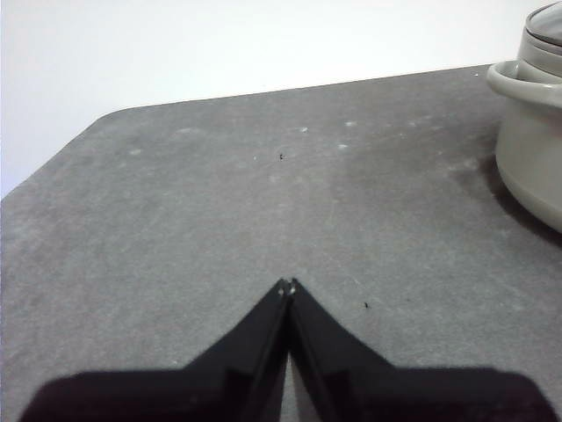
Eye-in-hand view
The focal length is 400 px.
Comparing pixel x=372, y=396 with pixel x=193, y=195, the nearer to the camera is pixel x=372, y=396.
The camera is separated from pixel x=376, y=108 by 0.583 m.
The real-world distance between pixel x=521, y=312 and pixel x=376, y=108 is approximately 0.394 m.
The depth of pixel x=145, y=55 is 0.702 m.
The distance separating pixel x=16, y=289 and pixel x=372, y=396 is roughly 0.378 m.
